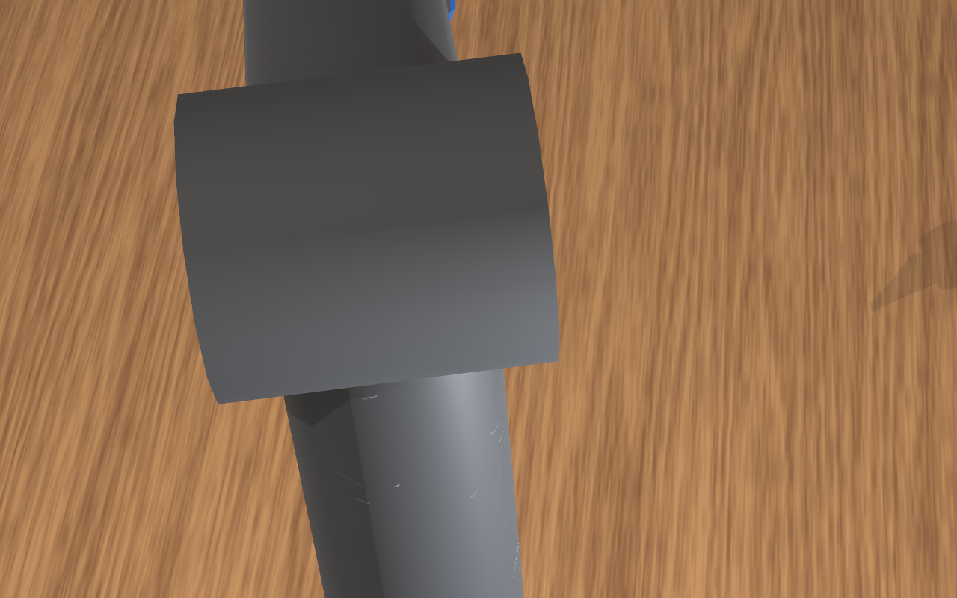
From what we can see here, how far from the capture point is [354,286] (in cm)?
60.5

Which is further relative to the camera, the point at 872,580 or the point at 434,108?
the point at 872,580

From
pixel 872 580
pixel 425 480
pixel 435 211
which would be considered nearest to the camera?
pixel 435 211

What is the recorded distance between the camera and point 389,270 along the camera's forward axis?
1.984 ft

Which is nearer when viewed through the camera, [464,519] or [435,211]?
[435,211]

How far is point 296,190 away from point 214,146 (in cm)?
3.1

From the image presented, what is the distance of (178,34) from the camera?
2.301m

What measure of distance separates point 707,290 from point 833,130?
0.264 m

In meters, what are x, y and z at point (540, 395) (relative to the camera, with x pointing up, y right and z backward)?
(-0.097, 0.063, -1.966)

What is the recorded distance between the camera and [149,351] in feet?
6.644

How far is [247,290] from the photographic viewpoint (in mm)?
604

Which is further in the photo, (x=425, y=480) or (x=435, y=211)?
(x=425, y=480)

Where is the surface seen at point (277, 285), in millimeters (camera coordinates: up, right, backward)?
(4, -62, -604)

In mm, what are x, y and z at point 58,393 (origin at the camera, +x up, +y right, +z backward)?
(-97, -429, -1999)

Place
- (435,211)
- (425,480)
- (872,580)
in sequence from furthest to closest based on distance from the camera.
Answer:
(872,580)
(425,480)
(435,211)

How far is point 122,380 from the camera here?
78.94 inches

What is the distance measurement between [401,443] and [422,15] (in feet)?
0.520

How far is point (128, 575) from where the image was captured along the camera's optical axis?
6.124ft

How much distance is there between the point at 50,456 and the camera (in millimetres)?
1953

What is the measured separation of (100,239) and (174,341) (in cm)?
16.9

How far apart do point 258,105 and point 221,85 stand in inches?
64.99

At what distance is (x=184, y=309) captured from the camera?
2055mm

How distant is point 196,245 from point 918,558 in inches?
53.34
